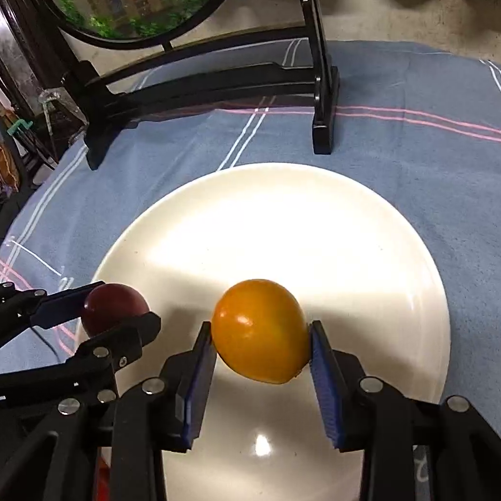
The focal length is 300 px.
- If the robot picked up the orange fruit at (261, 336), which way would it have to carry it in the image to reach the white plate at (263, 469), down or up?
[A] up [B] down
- B
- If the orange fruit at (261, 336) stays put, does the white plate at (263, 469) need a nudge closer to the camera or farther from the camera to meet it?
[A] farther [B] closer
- B
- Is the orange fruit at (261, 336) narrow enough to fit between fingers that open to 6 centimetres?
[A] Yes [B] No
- A
